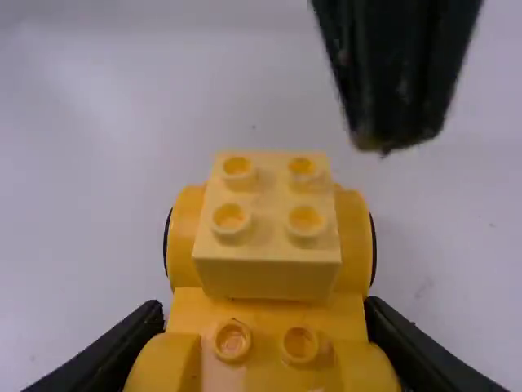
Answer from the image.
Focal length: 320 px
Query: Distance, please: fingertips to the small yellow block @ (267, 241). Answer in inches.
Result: 1.4
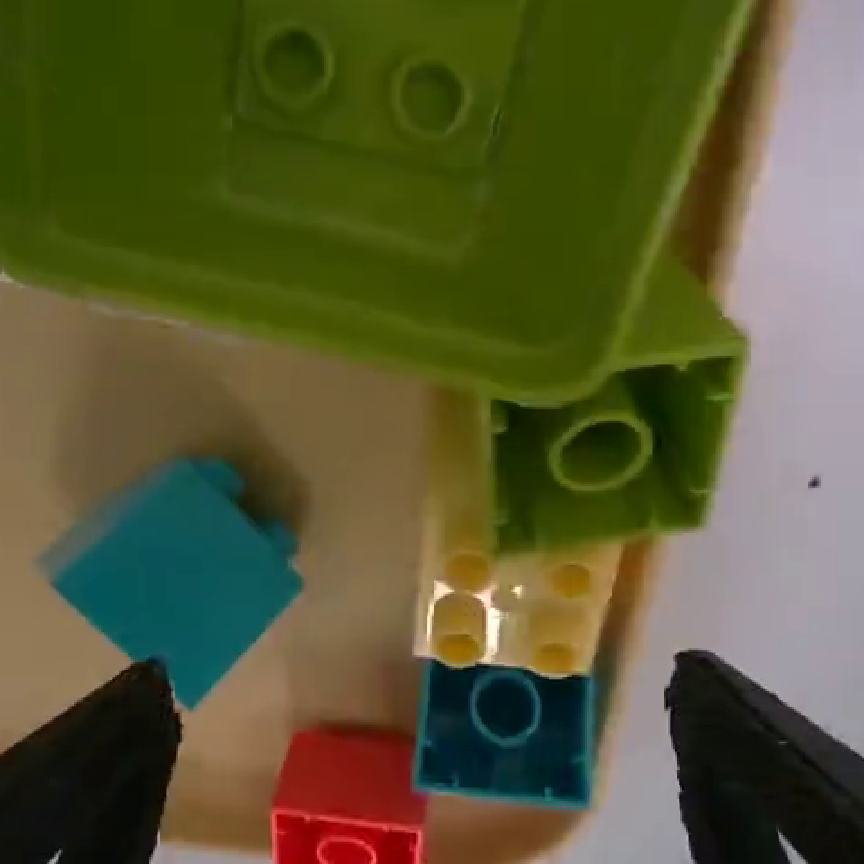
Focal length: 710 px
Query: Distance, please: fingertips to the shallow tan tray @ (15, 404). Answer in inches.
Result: 3.7
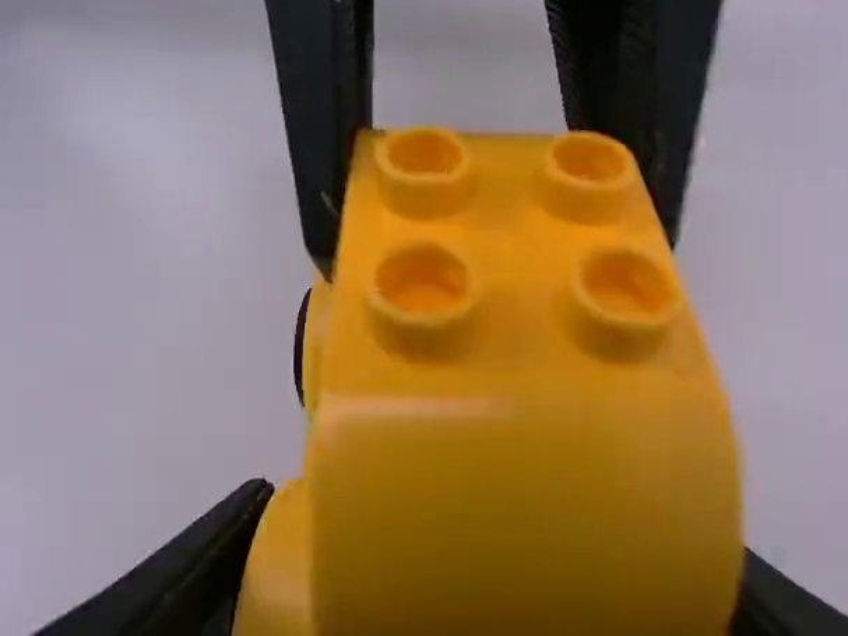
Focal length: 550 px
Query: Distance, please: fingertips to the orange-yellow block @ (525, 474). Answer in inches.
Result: 2.3
